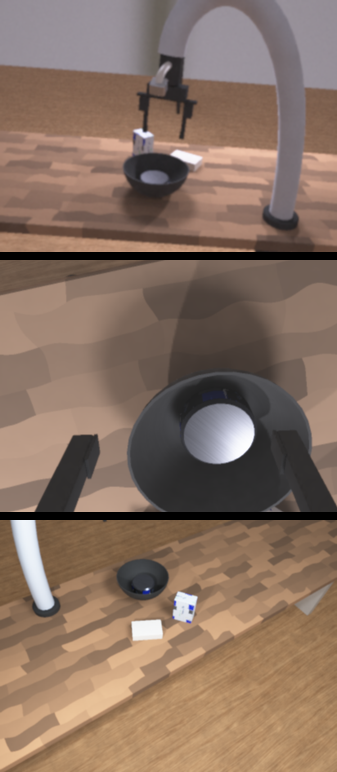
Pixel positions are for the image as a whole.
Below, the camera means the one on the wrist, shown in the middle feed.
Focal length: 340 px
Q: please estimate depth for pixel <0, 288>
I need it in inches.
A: Pixel <0, 288> sits about 41 inches away.
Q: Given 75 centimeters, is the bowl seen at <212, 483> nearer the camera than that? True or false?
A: True
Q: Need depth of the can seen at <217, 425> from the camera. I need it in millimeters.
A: Maybe 361 millimeters.
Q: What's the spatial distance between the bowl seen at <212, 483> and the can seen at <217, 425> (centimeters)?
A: That's roughly 9 centimeters.
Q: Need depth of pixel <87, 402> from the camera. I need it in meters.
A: Looks like 0.40 meters.
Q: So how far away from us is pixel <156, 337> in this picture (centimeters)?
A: About 36 centimeters from the camera.
